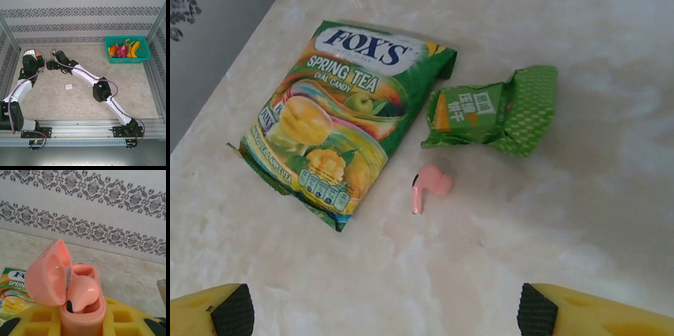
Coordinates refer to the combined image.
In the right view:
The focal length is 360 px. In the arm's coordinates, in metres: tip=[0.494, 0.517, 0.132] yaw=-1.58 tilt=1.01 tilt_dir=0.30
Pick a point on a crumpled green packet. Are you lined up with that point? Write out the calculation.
Crumpled green packet: pixel (493, 109)
Going straight down, the gripper lands at: (481, 325)
Offset right in the image: about 0.027 m
Offset up in the image: about 0.112 m
Image right, in the arm's axes = (cos(yaw), sin(yaw)) = (cos(-1.58), sin(-1.58)) = (-0.009, -1.000)
Image up, in the arm's axes = (-sin(yaw), cos(yaw)) = (1.000, -0.009)
Move = offset right * image right + offset up * image up = 0.027 * (-0.009, -1.000) + 0.112 * (1.000, -0.009) = (0.112, -0.028) m
Target = tip + move = (0.494, 0.517) + (0.112, -0.028) = (0.606, 0.489) m
Distance to move = sqrt(0.112^2 + (-0.028)^2) = 0.115 m
Lined up (within 0.02 m)? 0.115 >= 0.02, so no
